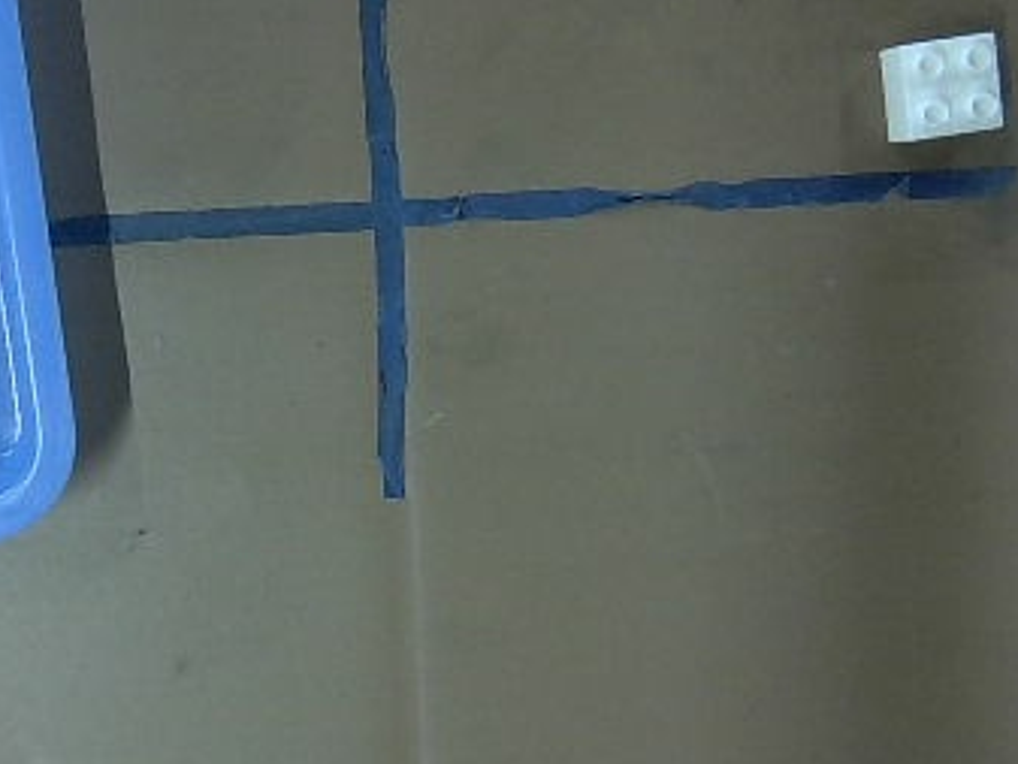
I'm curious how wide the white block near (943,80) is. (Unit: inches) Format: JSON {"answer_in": 1.4}
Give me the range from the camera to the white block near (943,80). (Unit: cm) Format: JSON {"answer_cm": 46.2}
